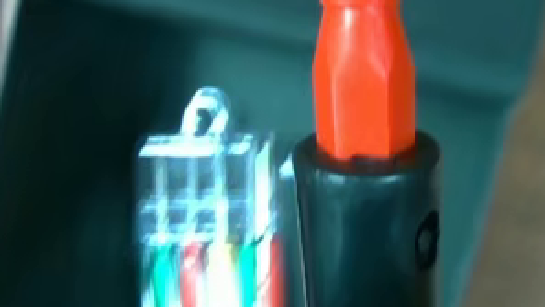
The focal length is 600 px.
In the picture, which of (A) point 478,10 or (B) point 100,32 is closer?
(A) point 478,10

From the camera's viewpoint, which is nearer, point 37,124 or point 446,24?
point 446,24

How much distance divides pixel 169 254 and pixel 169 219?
0.02 metres

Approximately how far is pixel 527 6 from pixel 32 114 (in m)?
0.21

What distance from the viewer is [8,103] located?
260 millimetres

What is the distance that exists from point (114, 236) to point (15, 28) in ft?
0.41

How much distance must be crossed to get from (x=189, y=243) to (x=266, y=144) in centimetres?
6.4

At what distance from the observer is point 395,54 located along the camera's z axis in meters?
0.07

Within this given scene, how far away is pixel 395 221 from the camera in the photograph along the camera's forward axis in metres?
0.07

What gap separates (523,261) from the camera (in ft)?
0.86

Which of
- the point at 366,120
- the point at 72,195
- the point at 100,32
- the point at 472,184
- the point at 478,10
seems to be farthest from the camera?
the point at 72,195

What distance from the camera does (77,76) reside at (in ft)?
0.95

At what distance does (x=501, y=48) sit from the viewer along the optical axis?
192 mm

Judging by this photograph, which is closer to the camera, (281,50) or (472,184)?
(472,184)

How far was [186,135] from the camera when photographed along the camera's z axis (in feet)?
1.03

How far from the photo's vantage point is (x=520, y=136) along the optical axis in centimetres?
26.0

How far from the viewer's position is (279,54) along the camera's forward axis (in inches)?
11.68

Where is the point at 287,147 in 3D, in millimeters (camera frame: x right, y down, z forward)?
(8, -3, 298)

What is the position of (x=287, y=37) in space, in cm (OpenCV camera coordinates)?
(0.6, -4.1, 21.4)

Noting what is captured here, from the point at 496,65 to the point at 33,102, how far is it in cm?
19.2

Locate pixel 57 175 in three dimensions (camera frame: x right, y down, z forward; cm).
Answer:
(-9.8, 1.0, 30.0)

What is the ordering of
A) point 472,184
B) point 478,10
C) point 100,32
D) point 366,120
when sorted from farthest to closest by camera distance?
point 100,32, point 472,184, point 478,10, point 366,120

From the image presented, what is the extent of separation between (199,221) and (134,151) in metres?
0.05
